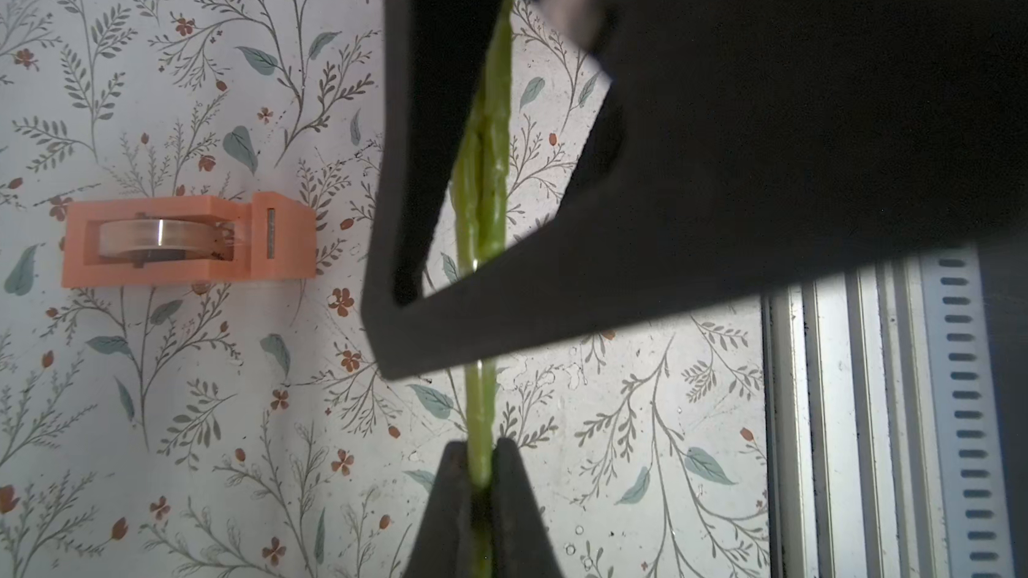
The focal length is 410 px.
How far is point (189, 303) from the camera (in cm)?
26.9
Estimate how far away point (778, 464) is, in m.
0.259
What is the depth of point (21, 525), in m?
0.254
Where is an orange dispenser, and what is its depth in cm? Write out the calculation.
Position in the image: (162, 240)
Edges: (186, 197), (189, 282)
Span in the image = sqrt((189 - 186)^2 + (282 - 197)^2) = 85 px
Actual span: about 4.2 cm
Depth = focal length * actual span / span in the image = 410 * 4.2 / 85 = 20.3 cm
